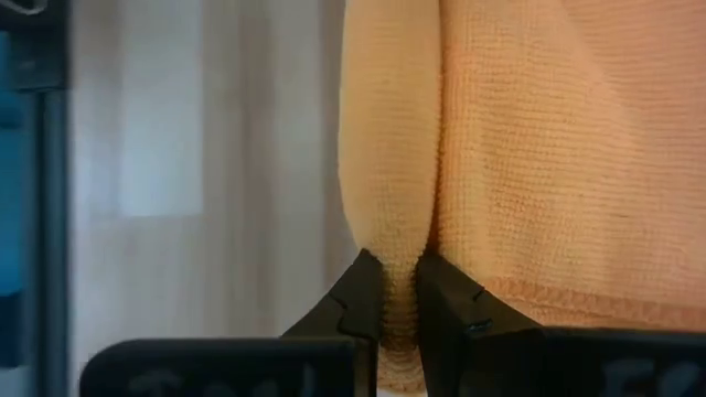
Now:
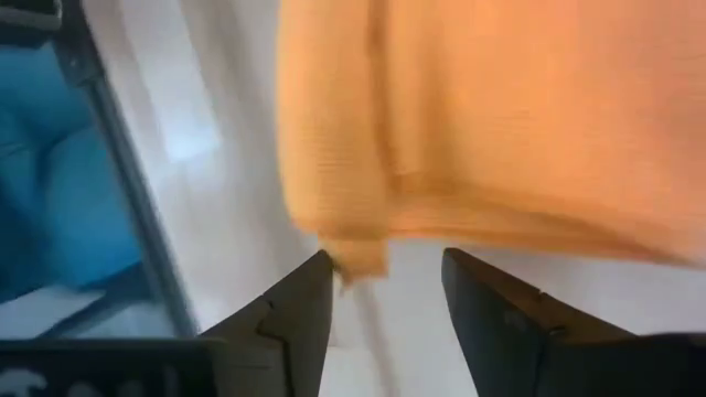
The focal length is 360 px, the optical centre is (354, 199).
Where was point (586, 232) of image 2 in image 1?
hidden
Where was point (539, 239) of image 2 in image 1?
hidden
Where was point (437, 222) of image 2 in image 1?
hidden
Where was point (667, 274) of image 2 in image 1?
out of view
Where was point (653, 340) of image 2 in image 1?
on the gripper
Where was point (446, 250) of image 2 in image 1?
on the gripper
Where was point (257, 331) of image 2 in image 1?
on the gripper
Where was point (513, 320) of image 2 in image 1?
on the gripper
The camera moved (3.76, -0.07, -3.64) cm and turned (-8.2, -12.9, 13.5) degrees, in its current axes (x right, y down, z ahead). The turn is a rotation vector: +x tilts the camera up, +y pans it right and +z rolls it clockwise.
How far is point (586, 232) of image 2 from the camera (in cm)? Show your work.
In image 1: hidden, so can't triangulate
Depth ~ 11.0 cm
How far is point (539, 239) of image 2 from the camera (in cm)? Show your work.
In image 1: hidden, so can't triangulate
Depth ~ 11.6 cm
